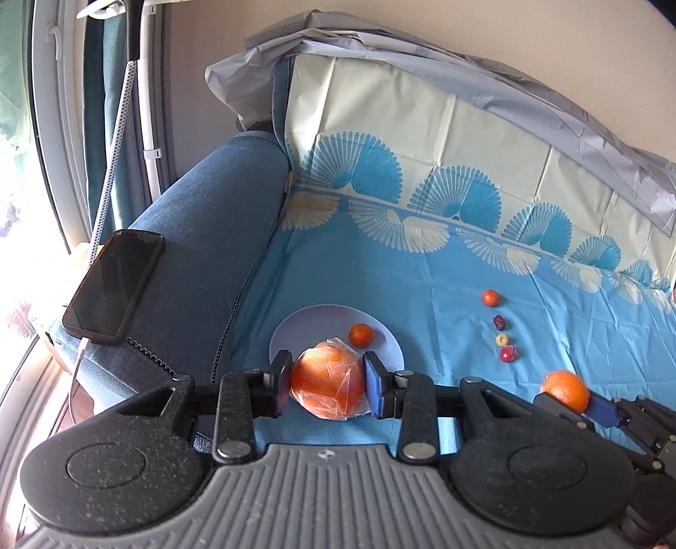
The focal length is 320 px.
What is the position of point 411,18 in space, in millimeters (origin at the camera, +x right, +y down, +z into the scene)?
(222, -713, 606)

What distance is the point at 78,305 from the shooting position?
0.793 ft

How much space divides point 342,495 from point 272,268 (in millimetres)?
548

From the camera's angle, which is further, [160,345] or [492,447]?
[160,345]

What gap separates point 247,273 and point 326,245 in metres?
0.21

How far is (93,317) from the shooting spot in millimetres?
240

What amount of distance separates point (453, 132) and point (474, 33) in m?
0.35

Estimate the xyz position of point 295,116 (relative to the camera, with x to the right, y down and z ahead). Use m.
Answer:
(-0.081, -0.398, 0.678)

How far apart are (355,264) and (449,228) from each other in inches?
12.47

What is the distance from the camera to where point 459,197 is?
74.8cm

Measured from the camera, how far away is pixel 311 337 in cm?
46.9

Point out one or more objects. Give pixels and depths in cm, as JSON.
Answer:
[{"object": "dark phone", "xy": [114, 287], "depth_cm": 27.3}, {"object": "dark purple fruit", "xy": [500, 323], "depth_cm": 54.6}, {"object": "blue sofa armrest", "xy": [203, 254], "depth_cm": 37.9}, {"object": "small mandarin", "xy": [361, 335], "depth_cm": 46.6}, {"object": "pale plate", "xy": [321, 323], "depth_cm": 48.9}, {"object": "blue cloth", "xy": [423, 296], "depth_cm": 59.4}]

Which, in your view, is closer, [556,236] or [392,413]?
[392,413]

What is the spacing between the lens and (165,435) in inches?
2.37

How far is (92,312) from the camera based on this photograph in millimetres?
244

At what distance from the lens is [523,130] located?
2.074ft

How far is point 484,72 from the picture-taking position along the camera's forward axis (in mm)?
593

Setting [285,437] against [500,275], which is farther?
[500,275]
